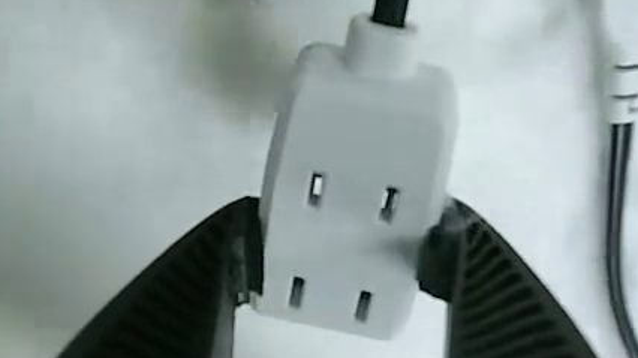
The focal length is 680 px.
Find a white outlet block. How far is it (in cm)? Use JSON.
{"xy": [355, 138], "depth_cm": 11.8}
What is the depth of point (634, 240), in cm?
17.7
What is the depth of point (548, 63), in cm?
15.8
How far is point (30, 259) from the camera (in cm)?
18.4
